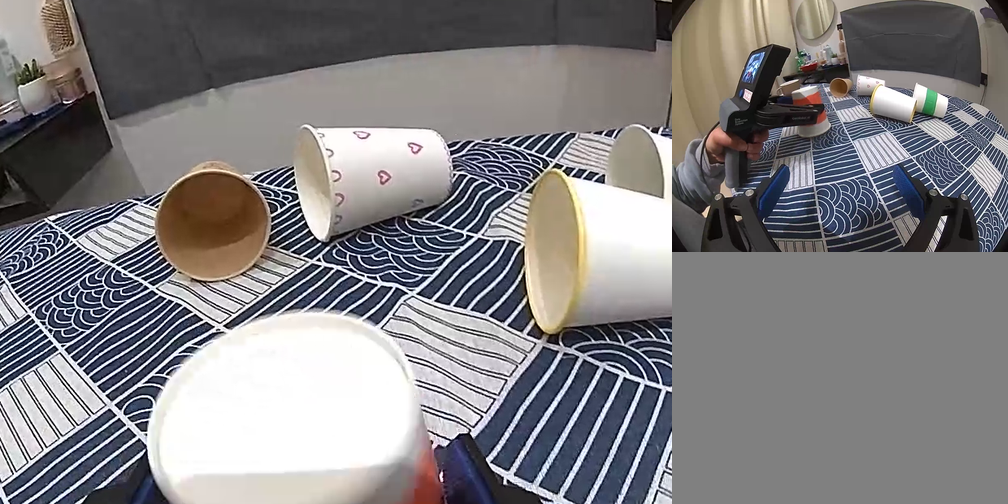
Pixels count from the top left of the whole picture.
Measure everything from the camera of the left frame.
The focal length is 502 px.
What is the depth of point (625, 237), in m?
0.174
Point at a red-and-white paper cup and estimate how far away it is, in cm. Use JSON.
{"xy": [310, 485], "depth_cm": 7.8}
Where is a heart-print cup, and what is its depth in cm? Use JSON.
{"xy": [368, 176], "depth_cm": 28.8}
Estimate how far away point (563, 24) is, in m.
0.752
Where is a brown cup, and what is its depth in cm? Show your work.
Location: (213, 225)
Edges: (172, 184), (253, 265)
Size in pixels = sqrt((253 - 172)**2 + (265 - 184)**2) = 115 px
Actual size ~ 7.1 cm
Distance from the camera = focal length * actual size / size in pixels = 502 * 7.1 / 115 = 31.0 cm
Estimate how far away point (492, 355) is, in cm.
21.4
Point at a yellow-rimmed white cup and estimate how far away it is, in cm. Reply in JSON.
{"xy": [618, 267], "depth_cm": 17.5}
